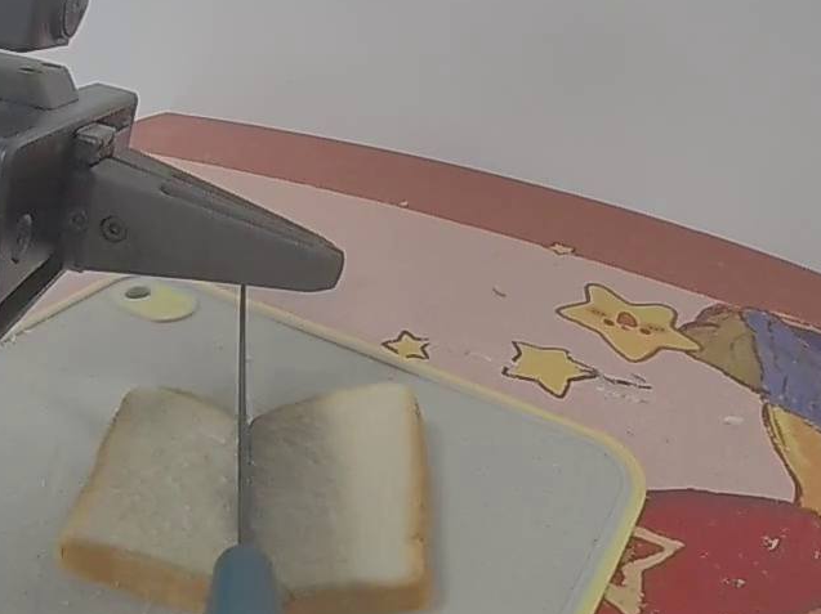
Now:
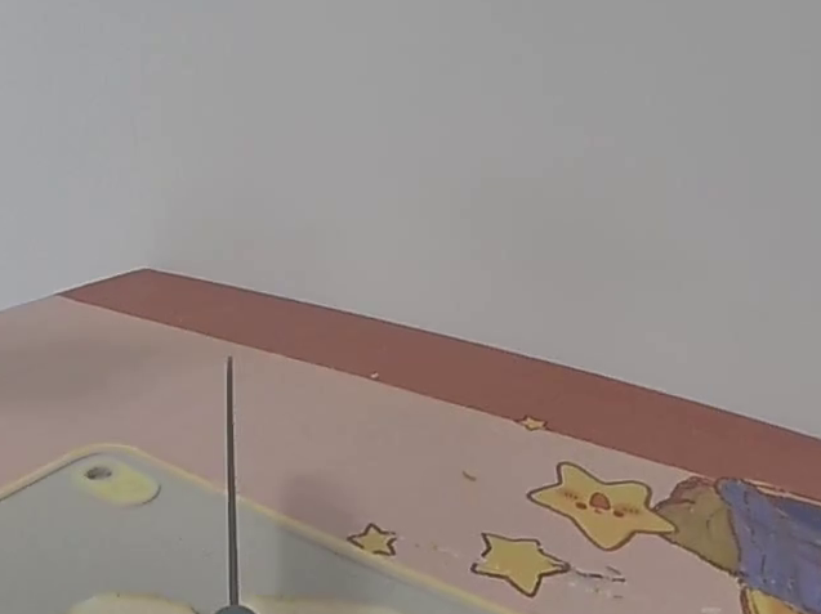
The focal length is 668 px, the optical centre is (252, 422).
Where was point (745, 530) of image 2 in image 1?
[768, 355]
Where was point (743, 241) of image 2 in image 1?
[774, 79]
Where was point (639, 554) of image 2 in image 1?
[665, 366]
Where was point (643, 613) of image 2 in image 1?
[668, 418]
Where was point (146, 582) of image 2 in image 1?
[189, 382]
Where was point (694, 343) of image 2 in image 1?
[723, 180]
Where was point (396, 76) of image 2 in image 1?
out of view
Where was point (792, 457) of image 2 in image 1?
[816, 296]
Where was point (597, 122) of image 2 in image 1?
out of view
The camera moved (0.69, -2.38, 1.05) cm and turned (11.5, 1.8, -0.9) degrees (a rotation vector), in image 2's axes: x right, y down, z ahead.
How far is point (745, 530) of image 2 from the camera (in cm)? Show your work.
Match in image 1: (768, 355)
Lens distortion: too large to triangulate
Estimated depth ≈ 26.3 cm
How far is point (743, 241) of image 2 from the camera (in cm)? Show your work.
Match in image 1: (774, 79)
Lens distortion: too large to triangulate
Estimated depth ≈ 33.2 cm
